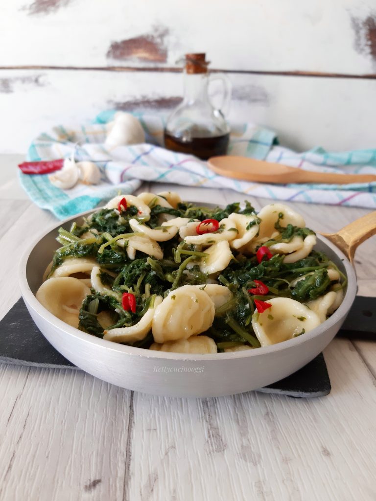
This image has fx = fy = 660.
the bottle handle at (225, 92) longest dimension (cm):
5
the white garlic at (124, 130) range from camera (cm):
71
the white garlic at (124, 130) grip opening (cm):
4
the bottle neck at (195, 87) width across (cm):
3
